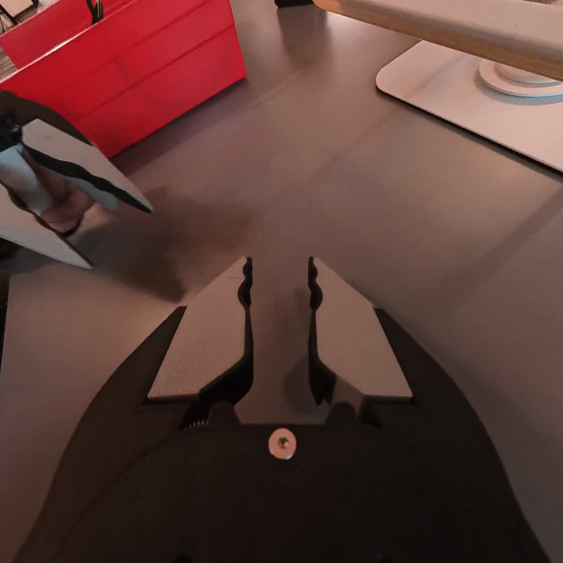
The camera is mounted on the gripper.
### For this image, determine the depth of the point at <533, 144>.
17.1 centimeters

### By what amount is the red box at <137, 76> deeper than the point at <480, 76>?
5.7 centimeters

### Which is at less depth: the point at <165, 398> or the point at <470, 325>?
the point at <165, 398>

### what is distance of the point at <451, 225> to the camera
16.6 centimeters

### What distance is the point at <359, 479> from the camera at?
4.5 centimeters

